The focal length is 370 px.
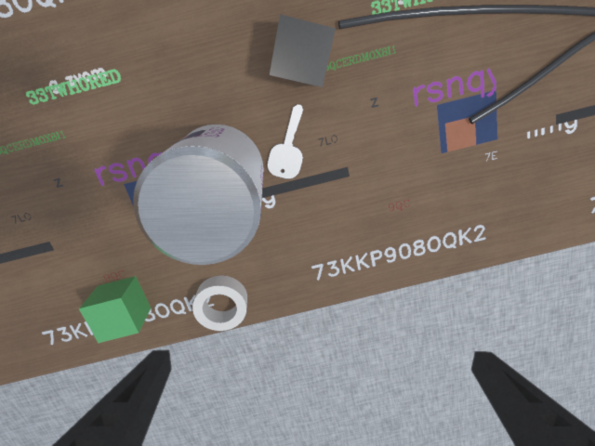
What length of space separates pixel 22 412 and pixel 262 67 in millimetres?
1536

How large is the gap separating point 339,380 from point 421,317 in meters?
0.36

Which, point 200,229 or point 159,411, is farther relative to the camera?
point 159,411

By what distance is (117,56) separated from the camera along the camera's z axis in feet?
0.93

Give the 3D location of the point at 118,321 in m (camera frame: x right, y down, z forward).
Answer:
(-0.156, 0.086, 0.324)

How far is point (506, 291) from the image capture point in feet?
4.02

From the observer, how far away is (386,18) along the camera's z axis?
0.920ft

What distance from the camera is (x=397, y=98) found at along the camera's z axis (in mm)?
308

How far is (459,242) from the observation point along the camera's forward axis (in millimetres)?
362

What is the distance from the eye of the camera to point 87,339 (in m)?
0.37

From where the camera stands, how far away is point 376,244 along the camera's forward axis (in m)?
0.36

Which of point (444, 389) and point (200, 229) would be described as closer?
point (200, 229)

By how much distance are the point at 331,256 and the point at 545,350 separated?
1.36 metres

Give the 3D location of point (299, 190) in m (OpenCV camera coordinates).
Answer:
(0.002, -0.029, 0.332)

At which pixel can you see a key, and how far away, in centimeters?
(286, 150), 31.4 centimeters

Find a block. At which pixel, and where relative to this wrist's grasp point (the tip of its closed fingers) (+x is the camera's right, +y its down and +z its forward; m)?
(301, 50), offset (-0.004, -0.157, 0.148)

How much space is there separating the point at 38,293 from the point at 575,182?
513 millimetres

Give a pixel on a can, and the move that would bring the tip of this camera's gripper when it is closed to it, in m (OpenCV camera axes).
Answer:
(202, 196), offset (-0.062, -0.055, 0.107)

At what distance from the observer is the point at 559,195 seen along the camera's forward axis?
1.152 feet
